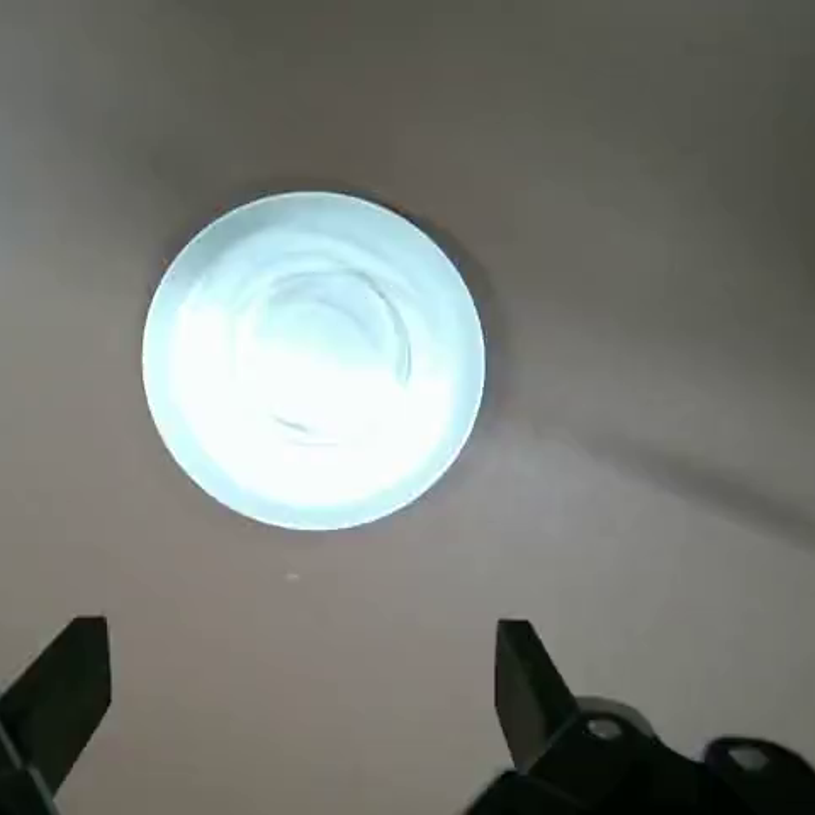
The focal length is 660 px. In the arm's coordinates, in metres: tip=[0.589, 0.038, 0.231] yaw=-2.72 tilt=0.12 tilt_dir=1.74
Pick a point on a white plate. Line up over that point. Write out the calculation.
White plate: at (313, 347)
Going straight down, the gripper lands at: (345, 409)
Error right in the picture ~ -0.018 m
Error up in the picture ~ 0.035 m
Picture right, in the arm's axes = (cos(yaw), sin(yaw)) = (cos(-2.72), sin(-2.72)) = (-0.912, -0.409)
Picture up, in the arm's axes = (-sin(yaw), cos(yaw)) = (0.409, -0.912)
Move = error right * picture right + error up * picture up = -0.018 * (-0.912, -0.409) + 0.035 * (0.409, -0.912) = (0.031, -0.025) m
New position = tip + move = (0.589, 0.038) + (0.031, -0.025) = (0.620, 0.013) m
Length of the move = sqrt(0.031**2 + (-0.025)**2) = 0.040 m
Already lined up (within 0.02 m)? 0.040 >= 0.02, so no
